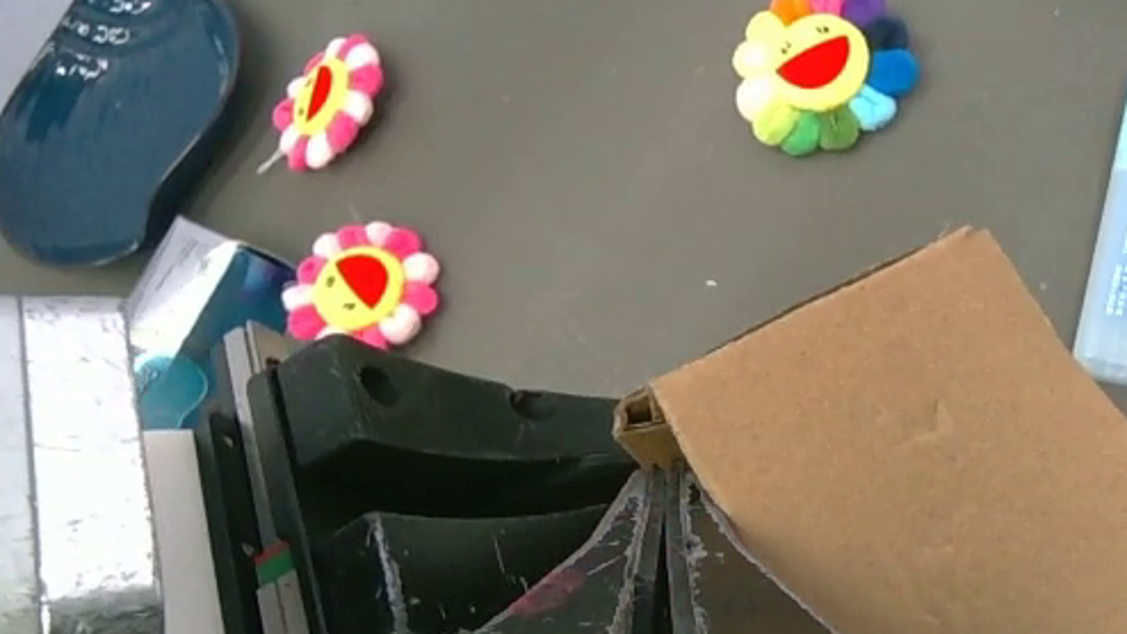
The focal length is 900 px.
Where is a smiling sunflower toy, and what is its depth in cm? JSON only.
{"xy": [824, 67], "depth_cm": 34.7}
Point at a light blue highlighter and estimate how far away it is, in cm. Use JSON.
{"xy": [1114, 345], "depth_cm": 28.9}
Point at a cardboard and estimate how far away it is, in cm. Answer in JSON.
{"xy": [906, 448], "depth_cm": 12.6}
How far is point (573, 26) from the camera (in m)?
0.415
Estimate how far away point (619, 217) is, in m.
0.377
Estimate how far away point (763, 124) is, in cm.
35.4
